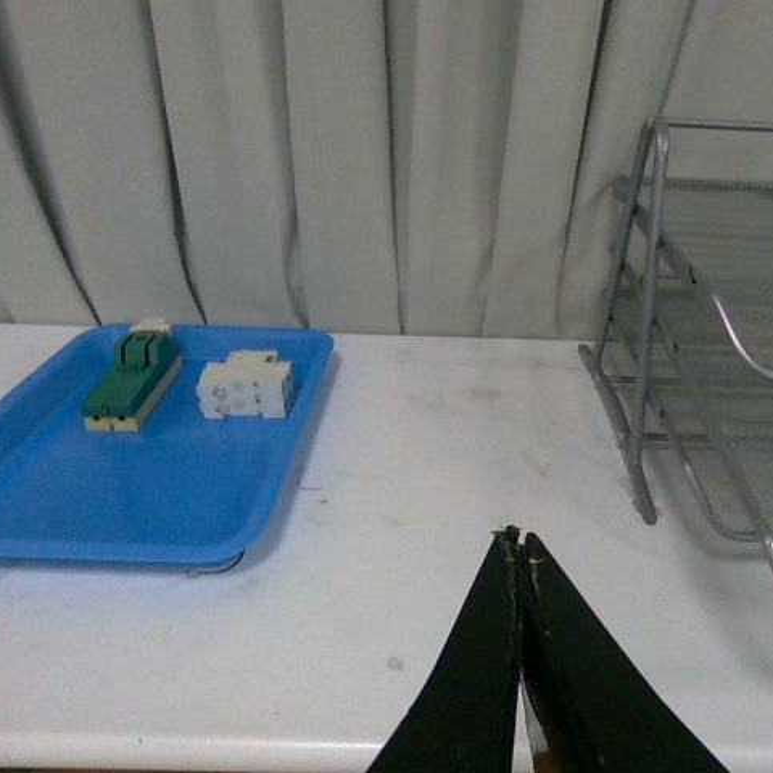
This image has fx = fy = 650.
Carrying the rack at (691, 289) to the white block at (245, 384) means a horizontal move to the left in the frame.
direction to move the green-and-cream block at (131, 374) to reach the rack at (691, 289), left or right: right
